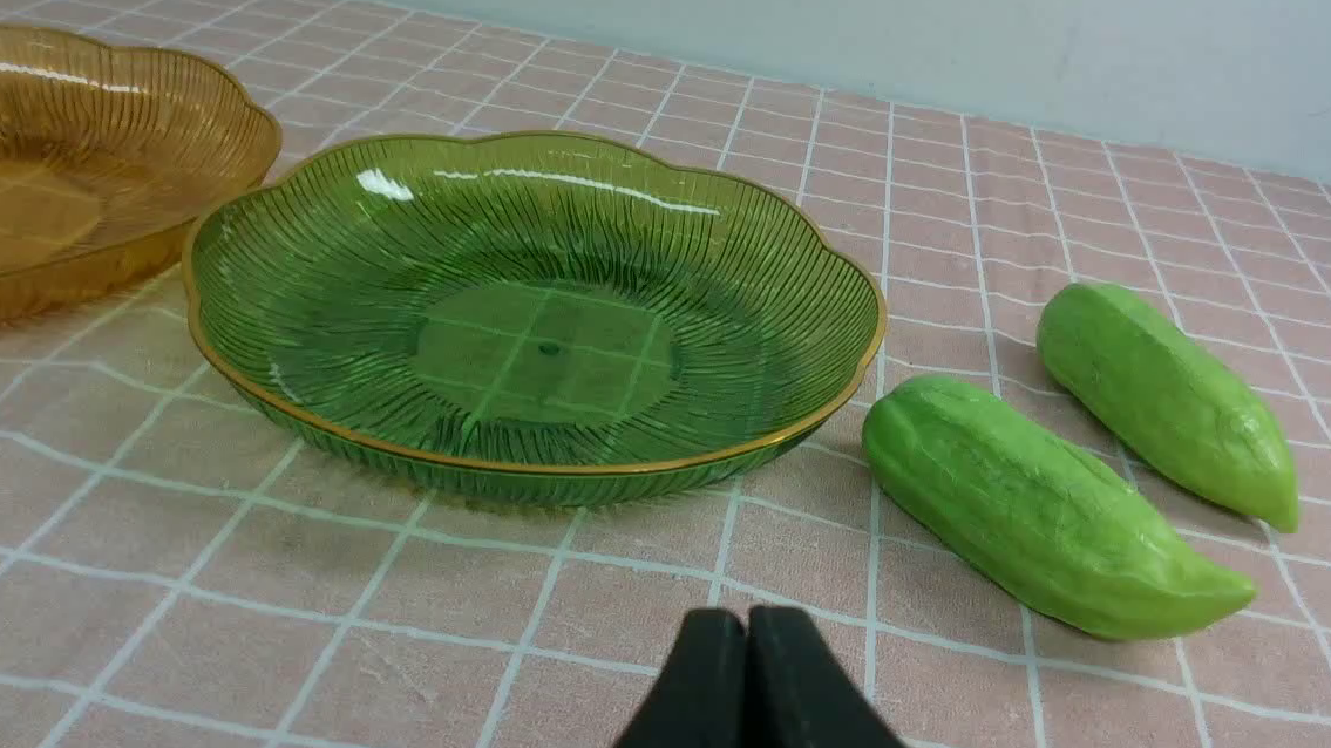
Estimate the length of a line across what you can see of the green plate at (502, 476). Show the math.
Physical size ~ 23.4 cm
Edges: (188, 311), (885, 325)
Apparent size = sqrt((885 - 188)**2 + (325 - 311)**2) = 697 px
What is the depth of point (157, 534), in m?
0.31
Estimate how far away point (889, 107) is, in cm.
71.5
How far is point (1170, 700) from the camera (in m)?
0.32
